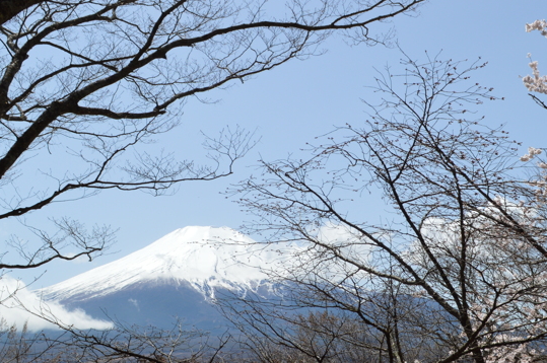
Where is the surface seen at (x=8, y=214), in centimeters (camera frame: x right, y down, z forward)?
(-203, 27, 493)

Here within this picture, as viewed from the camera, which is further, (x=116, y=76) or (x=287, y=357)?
(x=287, y=357)

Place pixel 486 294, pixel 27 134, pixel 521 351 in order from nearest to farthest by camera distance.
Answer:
pixel 486 294 → pixel 27 134 → pixel 521 351

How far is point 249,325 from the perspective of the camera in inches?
182

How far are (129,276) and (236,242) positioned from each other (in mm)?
23786

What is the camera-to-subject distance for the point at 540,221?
4.55 m

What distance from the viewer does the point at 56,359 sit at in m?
4.81

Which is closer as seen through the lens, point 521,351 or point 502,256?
point 502,256

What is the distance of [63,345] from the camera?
155 inches

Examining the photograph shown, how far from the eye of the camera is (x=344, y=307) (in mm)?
3688

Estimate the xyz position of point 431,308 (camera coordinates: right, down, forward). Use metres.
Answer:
(1.11, 0.89, 4.04)

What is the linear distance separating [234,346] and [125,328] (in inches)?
41.8

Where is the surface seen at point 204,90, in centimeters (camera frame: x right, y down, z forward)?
(-59, -80, 547)

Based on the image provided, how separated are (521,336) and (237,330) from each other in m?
2.26

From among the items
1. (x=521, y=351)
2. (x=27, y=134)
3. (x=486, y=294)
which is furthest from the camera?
(x=521, y=351)

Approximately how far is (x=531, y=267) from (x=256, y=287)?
2.13m

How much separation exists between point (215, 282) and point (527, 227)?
4.02 m

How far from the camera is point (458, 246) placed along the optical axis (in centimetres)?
409

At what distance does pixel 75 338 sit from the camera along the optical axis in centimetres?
404

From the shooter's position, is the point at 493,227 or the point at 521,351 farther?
the point at 521,351

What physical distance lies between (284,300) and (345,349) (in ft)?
7.70

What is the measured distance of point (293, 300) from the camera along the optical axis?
4.31 meters

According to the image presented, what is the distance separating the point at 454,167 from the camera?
3.76 metres
